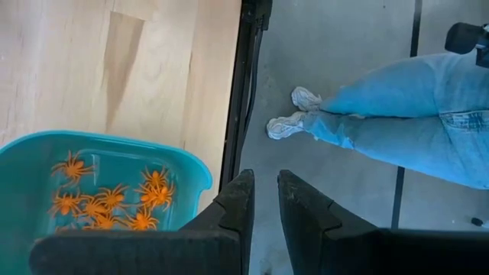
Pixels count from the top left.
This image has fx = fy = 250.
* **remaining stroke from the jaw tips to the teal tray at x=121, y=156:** 13 centimeters
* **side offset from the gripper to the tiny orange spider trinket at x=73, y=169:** Left 17 centimeters
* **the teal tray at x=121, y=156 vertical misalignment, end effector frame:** Down 4 centimeters
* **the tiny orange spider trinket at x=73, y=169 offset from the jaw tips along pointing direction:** 11 centimeters
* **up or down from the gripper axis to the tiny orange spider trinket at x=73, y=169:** Down
